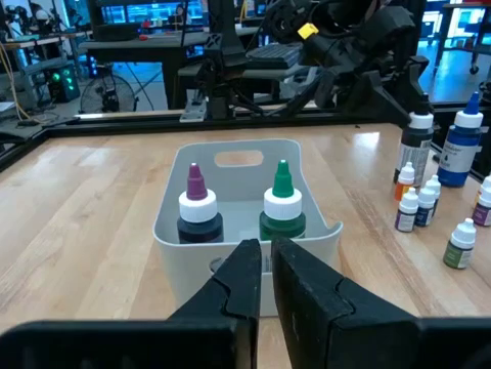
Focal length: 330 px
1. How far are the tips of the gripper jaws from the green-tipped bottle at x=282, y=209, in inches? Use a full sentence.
The separation between the fingertips and the green-tipped bottle at x=282, y=209 measures 5 in.
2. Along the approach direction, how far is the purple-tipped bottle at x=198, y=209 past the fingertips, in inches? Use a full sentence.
The gripper's remaining advance to be level with the purple-tipped bottle at x=198, y=209 is 5 in.
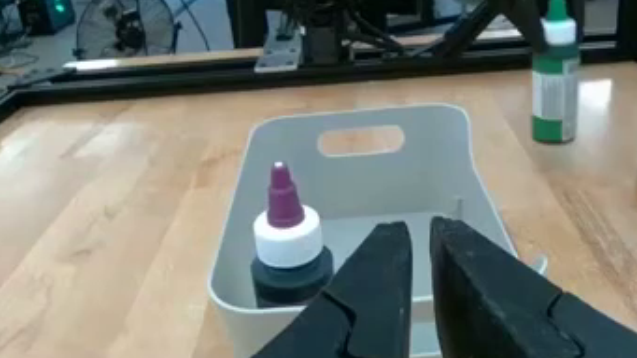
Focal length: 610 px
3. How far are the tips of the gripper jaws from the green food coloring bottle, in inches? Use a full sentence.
The separation between the fingertips and the green food coloring bottle measures 16 in.
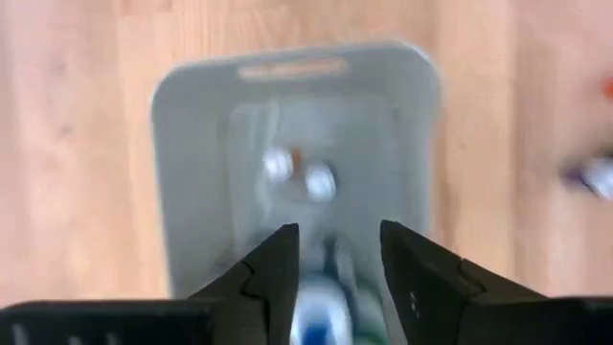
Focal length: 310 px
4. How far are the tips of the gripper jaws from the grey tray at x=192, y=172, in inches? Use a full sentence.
The separation between the fingertips and the grey tray at x=192, y=172 measures 5 in.
